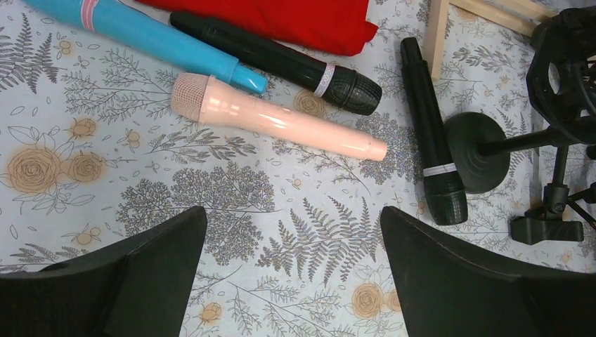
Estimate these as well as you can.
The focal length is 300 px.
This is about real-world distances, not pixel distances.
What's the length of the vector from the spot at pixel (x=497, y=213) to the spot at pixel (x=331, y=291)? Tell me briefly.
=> Close to 10.1 inches.
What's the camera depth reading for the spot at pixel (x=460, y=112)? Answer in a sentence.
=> It's 16.1 inches away.
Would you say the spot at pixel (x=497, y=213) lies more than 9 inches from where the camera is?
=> Yes
